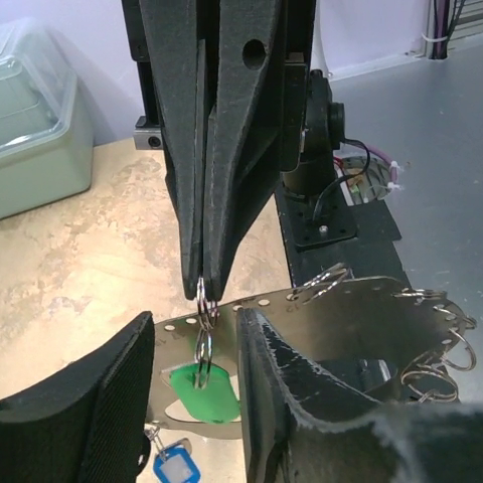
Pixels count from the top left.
What is the projected distance from the fingertips to the blue-tagged key located at (174, 462) along the approach direction (centimetres)? Format: JSON -> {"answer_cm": 2.3}
Side offset from my fingertips to the blue-tagged key located at (174, 462) (centimetres)? Format: JSON Use signs: + is right. -> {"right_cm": -3.3}
